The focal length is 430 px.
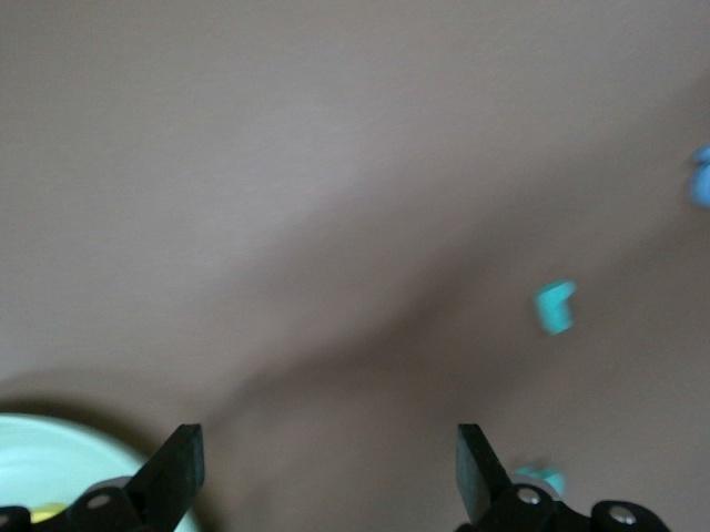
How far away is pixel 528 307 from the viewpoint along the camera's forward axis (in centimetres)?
24.1

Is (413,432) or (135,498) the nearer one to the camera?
(135,498)

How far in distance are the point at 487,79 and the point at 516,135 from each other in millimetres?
33

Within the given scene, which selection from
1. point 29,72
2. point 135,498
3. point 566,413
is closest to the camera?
point 135,498

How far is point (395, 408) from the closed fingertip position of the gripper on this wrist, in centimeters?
8.7

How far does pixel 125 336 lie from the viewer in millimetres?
230

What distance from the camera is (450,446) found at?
0.248 meters

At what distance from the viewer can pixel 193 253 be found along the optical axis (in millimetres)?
227

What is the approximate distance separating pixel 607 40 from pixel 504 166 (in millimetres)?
85

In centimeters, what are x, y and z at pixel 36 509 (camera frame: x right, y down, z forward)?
(-17.5, 13.0, 23.2)

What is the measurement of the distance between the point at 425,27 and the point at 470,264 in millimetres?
126

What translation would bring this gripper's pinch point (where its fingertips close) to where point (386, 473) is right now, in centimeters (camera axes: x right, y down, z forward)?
(2.7, 5.6, 8.4)

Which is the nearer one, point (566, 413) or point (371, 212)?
point (371, 212)

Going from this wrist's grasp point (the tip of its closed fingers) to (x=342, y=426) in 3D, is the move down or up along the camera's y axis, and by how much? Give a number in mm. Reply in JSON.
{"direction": "down", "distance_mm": 26}

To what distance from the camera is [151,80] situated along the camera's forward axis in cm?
21.5

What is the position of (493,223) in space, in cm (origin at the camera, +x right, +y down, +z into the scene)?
(7.3, -2.6, 23.4)

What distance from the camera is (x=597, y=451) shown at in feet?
0.833

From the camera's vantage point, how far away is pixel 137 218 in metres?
0.223

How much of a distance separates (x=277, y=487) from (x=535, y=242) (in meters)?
0.201

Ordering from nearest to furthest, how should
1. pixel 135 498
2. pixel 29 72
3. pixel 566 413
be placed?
pixel 135 498 → pixel 29 72 → pixel 566 413

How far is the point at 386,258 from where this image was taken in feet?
0.764

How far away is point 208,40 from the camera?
21.4 centimetres

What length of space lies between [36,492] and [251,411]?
4.81 inches

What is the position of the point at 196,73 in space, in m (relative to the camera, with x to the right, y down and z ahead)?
(-0.082, -0.100, 0.216)

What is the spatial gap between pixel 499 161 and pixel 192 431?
19.4cm

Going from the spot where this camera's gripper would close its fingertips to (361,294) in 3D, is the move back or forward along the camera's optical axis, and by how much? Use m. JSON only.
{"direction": "forward", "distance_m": 0.070}

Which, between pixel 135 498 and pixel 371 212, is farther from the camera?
pixel 371 212
